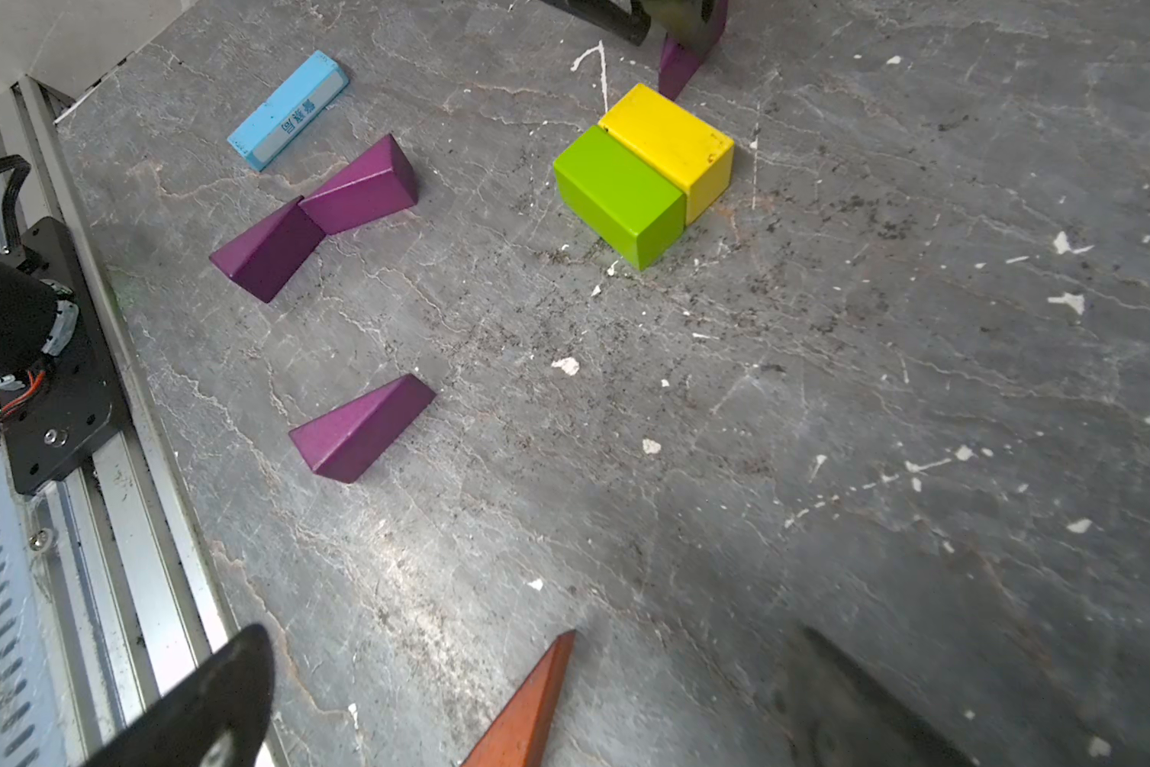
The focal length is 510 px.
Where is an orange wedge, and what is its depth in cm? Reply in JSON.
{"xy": [513, 738], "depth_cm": 16.8}
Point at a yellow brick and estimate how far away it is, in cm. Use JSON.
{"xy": [664, 136], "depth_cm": 23.7}
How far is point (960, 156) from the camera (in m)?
0.231
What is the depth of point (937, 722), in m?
0.167
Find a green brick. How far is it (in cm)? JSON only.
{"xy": [616, 192], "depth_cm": 23.4}
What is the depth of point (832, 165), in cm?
24.5
